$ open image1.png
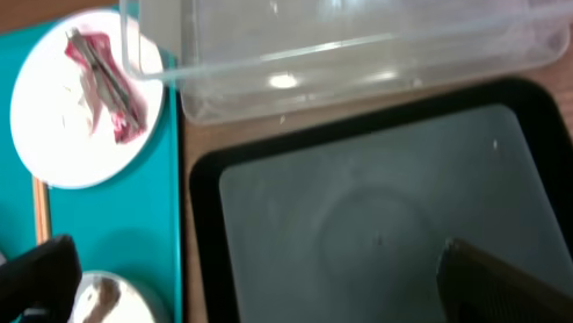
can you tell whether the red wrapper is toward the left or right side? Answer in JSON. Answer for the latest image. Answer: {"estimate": "left"}
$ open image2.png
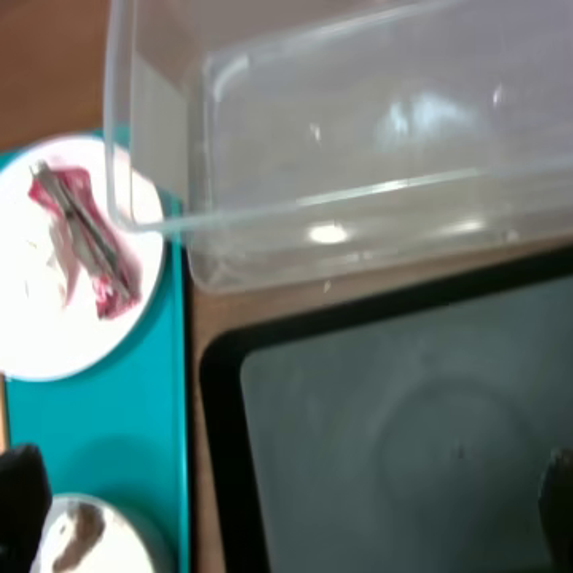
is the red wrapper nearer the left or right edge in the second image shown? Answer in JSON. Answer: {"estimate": "left"}
